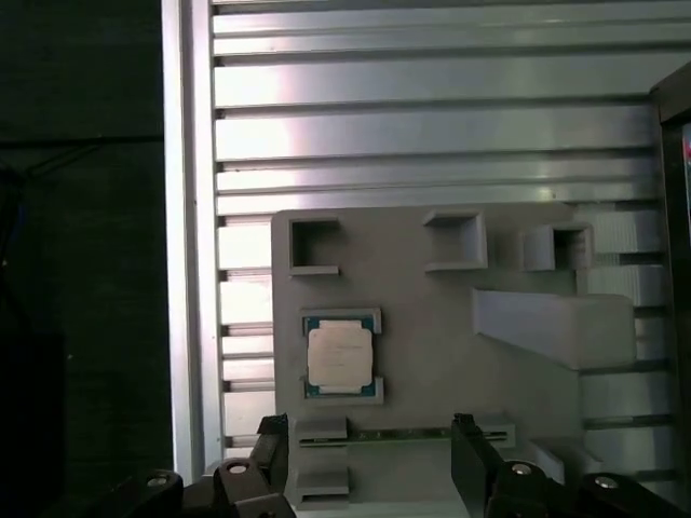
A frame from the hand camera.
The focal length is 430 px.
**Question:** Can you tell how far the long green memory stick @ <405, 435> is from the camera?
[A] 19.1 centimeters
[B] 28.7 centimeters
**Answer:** [B] 28.7 centimeters

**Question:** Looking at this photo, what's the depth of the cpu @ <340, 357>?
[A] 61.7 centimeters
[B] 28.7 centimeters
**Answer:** [B] 28.7 centimeters

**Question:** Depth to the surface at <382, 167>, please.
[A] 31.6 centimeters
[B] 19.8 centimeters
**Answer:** [A] 31.6 centimeters

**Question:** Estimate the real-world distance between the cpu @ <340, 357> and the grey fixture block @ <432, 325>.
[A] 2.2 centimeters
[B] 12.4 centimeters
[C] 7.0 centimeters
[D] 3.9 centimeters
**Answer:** [C] 7.0 centimeters

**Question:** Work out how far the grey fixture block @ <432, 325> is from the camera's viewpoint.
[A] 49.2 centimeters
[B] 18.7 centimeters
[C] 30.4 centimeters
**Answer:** [C] 30.4 centimeters

